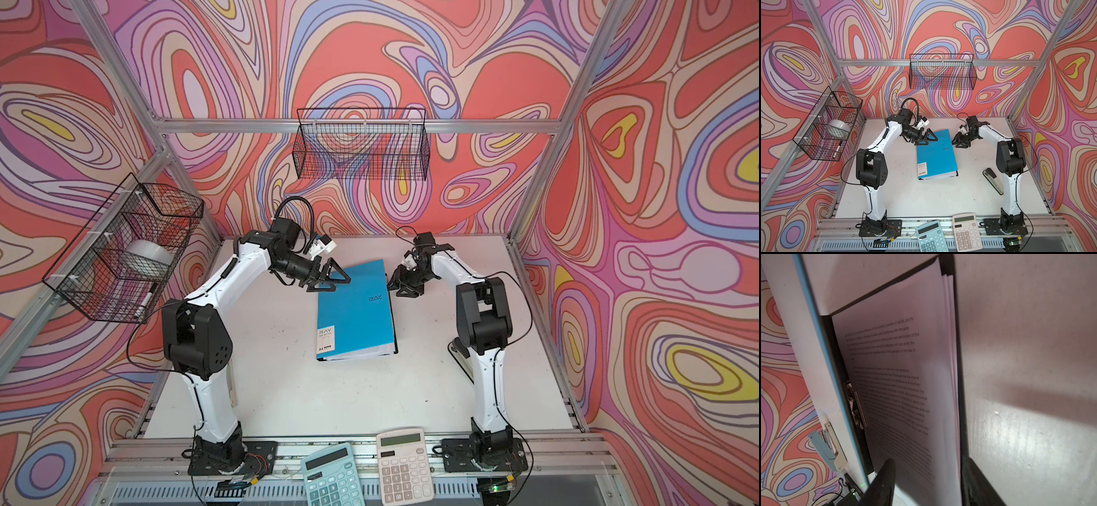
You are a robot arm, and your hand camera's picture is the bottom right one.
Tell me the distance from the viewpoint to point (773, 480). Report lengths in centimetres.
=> 58.5 cm
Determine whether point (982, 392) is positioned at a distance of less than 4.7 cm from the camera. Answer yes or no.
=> no
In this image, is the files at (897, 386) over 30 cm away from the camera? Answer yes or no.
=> no
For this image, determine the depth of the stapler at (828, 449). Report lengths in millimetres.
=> 483 mm
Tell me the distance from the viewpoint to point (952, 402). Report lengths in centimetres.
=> 13.3 cm
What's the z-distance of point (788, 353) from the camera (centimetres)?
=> 55.6 cm
